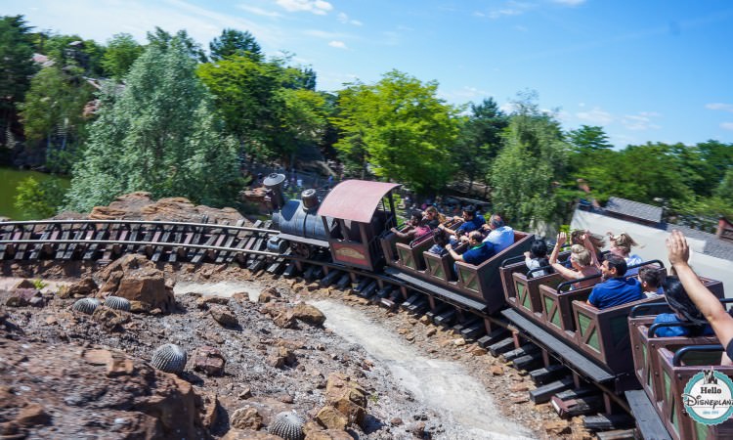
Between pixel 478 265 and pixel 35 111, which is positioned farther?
pixel 35 111

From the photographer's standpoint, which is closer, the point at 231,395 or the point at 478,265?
the point at 231,395

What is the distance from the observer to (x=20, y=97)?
1992 inches

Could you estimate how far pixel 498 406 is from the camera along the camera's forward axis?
898 cm

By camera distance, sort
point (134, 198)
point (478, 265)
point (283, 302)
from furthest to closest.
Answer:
point (134, 198), point (283, 302), point (478, 265)

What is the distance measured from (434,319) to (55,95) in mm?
44711

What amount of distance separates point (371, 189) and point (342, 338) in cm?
408

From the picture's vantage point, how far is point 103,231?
1914 centimetres

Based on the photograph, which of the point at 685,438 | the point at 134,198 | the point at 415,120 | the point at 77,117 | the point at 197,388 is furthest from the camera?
the point at 77,117

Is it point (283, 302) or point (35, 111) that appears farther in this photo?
point (35, 111)

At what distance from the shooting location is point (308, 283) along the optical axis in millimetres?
15766

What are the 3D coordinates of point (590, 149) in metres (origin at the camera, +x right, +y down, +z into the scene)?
(16.57, -5.23, 40.44)

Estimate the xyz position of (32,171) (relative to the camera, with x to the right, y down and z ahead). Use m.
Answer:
(-29.76, -4.31, 48.81)

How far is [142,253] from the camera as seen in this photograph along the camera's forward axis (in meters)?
18.2

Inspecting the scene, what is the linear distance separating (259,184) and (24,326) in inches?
1456

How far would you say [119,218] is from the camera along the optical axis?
794 inches

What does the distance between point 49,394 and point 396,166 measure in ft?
99.5

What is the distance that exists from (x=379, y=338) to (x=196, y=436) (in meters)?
6.83

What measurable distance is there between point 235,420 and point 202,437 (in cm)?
67

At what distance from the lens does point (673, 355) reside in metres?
5.45

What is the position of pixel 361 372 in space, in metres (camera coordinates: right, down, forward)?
(-0.09, 2.66, 9.59)

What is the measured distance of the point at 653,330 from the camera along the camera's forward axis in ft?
19.5

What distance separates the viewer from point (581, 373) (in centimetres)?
823
